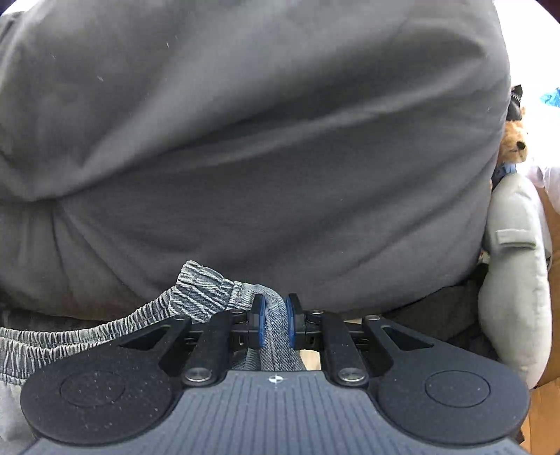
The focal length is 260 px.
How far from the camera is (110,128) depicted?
15.8cm

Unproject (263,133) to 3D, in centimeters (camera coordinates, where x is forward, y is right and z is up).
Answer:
(17.0, -0.3, 7.3)

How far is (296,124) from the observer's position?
164mm

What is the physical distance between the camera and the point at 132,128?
164 mm

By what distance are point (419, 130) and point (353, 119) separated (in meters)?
0.054

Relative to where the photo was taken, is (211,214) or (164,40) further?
(211,214)

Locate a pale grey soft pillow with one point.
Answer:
(514, 280)

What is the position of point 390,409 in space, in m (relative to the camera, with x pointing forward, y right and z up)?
(0.043, 0.026, -0.037)

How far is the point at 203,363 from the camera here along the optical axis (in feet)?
0.203

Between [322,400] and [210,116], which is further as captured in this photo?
[210,116]

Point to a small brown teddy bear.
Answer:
[514,139]

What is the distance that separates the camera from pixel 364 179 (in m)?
0.184

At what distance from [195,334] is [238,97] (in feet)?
0.475

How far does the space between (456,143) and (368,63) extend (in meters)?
0.102

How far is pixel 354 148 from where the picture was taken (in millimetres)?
171

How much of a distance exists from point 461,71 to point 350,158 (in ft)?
0.405

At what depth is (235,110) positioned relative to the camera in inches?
6.26

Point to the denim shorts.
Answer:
(277, 335)

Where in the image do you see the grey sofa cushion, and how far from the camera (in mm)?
(245, 139), 175 mm

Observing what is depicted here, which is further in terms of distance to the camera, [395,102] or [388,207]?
[388,207]

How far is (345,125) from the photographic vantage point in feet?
0.527

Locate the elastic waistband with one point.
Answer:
[88, 335]
